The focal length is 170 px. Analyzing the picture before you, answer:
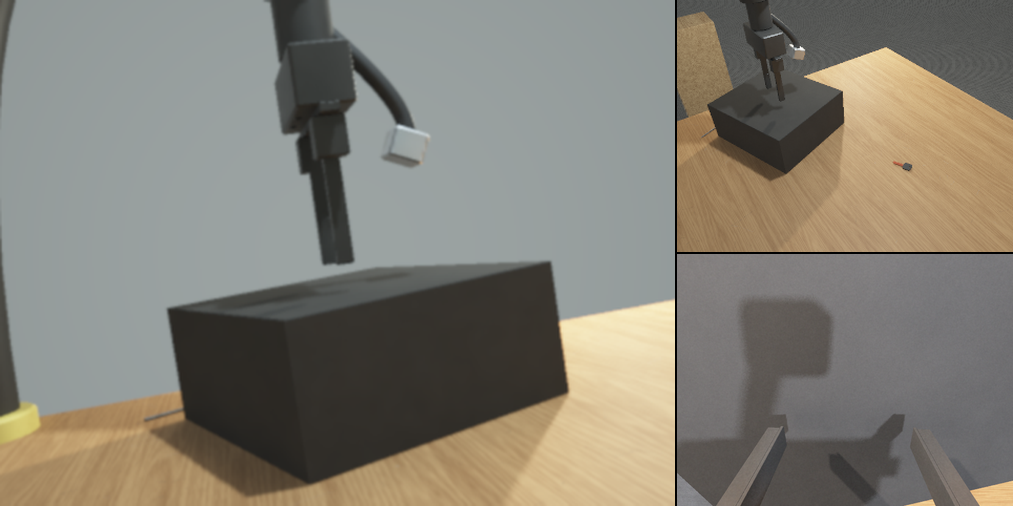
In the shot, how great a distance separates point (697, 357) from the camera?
8.8 centimetres

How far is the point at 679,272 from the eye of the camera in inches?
2.87

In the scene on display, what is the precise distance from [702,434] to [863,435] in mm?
100

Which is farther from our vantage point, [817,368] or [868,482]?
[868,482]

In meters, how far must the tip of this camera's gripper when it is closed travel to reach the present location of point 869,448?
0.036

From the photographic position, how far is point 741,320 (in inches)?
3.19

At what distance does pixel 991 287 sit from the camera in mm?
77

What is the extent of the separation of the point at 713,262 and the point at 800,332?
43mm

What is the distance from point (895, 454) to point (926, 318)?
0.087 metres

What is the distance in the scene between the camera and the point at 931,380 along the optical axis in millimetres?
95

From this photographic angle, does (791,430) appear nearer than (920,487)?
Yes

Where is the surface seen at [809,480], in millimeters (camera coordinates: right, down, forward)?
(-26, 73, 126)

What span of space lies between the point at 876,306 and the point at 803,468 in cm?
11.2

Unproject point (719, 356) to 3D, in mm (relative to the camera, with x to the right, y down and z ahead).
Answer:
(-63, -12, 88)

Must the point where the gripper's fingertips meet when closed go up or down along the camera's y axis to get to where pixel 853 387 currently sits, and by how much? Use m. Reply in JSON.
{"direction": "up", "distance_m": 0.024}

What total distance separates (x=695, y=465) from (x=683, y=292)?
0.358 feet

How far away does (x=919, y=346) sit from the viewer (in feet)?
0.286

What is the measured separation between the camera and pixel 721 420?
0.103 metres

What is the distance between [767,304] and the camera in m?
0.079

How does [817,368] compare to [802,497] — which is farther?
[802,497]

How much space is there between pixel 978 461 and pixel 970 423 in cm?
3.5

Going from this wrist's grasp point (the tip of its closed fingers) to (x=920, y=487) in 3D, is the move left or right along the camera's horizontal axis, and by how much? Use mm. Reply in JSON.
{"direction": "right", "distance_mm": 55}

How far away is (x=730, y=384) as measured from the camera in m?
0.094

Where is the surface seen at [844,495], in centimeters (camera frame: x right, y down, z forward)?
(-0.1, 8.8, 13.3)

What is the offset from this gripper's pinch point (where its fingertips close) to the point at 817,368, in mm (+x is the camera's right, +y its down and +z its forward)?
(-16, -34, 5)
